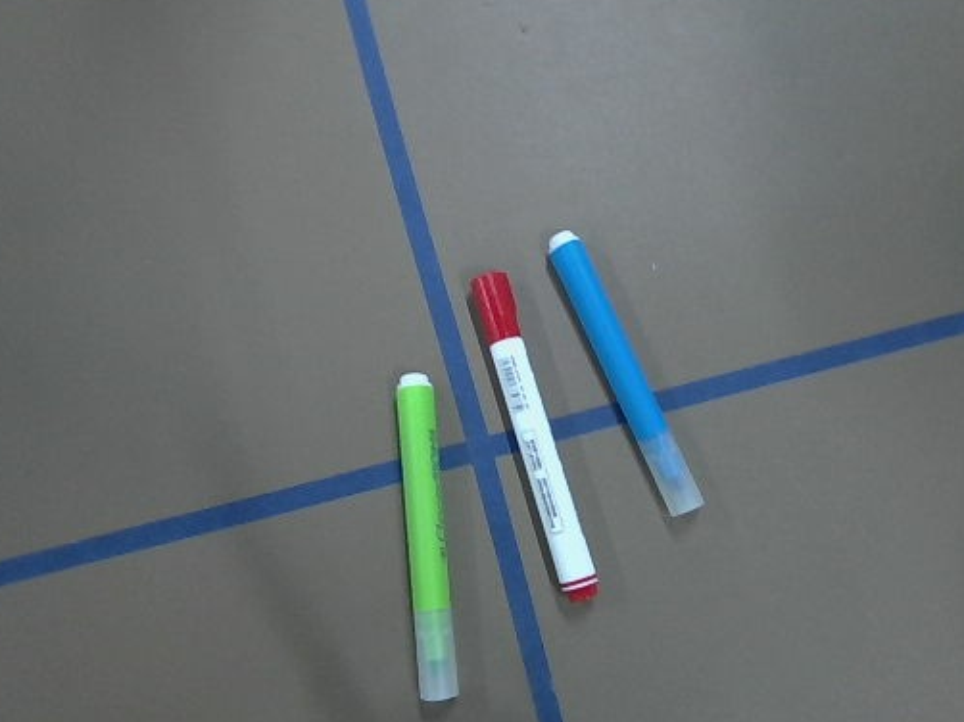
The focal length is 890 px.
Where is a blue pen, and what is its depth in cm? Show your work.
Pixel: (621, 365)
Endpoints: (558, 233), (688, 511)
Size in the image = sqrt((688 - 558)^2 + (511 - 233)^2) = 307 px
True size: about 13.6 cm
Distance = focal length * true size / size in the image = 890 * 13.6 / 307 = 39.4 cm
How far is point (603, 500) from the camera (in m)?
0.391
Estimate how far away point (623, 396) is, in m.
0.390
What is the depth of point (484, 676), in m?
0.374
